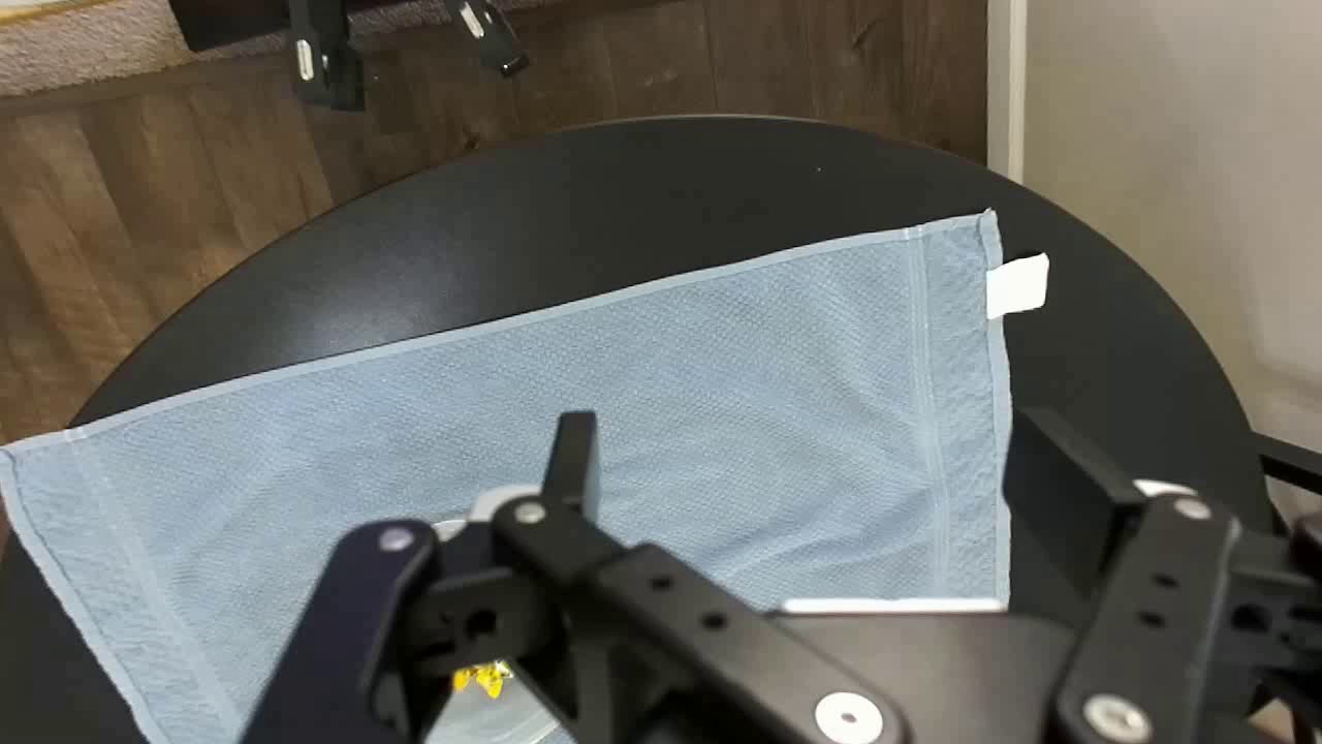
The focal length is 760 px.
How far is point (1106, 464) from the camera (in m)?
0.131
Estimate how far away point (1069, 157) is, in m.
1.095
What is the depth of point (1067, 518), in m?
0.136
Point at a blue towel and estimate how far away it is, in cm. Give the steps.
Pixel: (787, 375)
Edge pixels: (45, 580), (1008, 402)
Size in pixels = sqrt((1008 - 45)^2 + (580 - 402)^2) = 979 px
Real size: about 66.1 cm
Depth = focal length * real size / size in pixels = 760 * 66.1 / 979 = 51.3 cm
